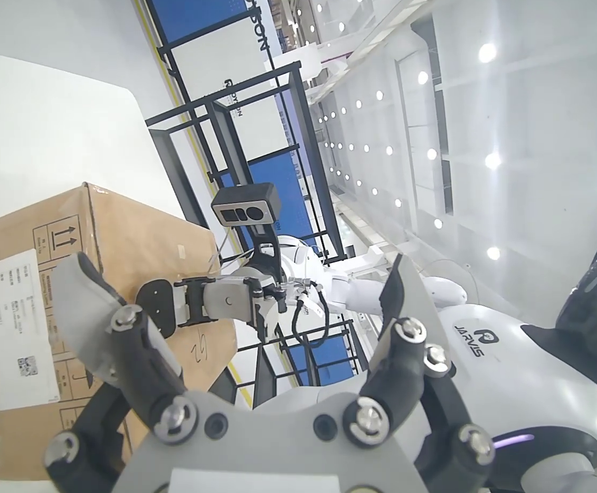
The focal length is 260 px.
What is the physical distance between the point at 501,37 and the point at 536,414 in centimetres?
587.3

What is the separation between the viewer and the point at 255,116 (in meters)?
2.766

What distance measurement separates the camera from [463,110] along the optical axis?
5052mm

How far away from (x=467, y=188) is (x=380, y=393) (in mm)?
6550

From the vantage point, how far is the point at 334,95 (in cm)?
798.3

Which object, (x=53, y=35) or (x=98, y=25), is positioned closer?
(x=53, y=35)

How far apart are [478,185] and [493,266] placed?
64.28 inches

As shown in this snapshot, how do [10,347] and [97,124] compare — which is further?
[97,124]

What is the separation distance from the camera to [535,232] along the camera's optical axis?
446.3cm

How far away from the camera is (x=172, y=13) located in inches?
89.94

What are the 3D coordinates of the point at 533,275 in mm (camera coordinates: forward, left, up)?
(4659, -4127, -510)

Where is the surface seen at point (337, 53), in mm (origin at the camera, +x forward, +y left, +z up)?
(6220, -972, 4751)

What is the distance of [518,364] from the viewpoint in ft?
1.283

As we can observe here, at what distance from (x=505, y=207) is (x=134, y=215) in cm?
609.9

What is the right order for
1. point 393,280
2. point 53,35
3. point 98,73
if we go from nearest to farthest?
1. point 393,280
2. point 53,35
3. point 98,73

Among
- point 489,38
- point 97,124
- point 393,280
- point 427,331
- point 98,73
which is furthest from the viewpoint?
point 489,38

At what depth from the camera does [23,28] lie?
2.964ft

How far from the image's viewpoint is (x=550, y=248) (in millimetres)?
4288

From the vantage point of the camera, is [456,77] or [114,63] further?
[456,77]

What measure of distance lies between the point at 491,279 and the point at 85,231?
6.645 m

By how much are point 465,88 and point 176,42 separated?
5089 millimetres

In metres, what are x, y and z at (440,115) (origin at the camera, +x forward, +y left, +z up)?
(5.536, -2.989, 2.767)

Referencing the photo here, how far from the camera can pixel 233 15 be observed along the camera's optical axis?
2.361m
